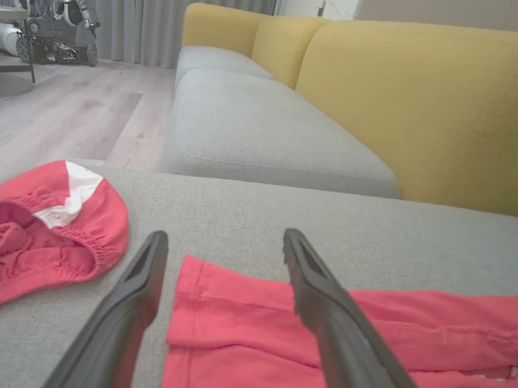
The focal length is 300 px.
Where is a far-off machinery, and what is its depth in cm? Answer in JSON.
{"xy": [52, 2], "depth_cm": 266.1}
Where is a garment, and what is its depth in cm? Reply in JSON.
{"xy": [36, 238], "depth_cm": 25.0}
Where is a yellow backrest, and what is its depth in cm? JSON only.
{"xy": [469, 102], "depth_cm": 59.7}
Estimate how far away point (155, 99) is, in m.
2.175
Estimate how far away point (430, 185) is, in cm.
68.3
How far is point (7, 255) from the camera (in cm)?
22.9
